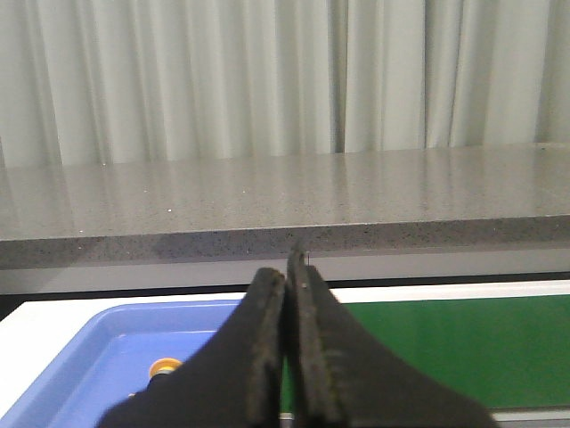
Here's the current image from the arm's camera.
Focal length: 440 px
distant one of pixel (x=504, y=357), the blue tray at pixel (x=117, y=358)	The blue tray at pixel (x=117, y=358).
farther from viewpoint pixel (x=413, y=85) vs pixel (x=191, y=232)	Pixel (x=413, y=85).
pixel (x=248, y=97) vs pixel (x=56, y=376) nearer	Pixel (x=56, y=376).
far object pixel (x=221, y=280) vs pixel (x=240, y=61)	Pixel (x=240, y=61).
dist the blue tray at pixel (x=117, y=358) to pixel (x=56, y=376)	0.07 metres.
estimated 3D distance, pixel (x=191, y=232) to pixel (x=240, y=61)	0.70 metres.
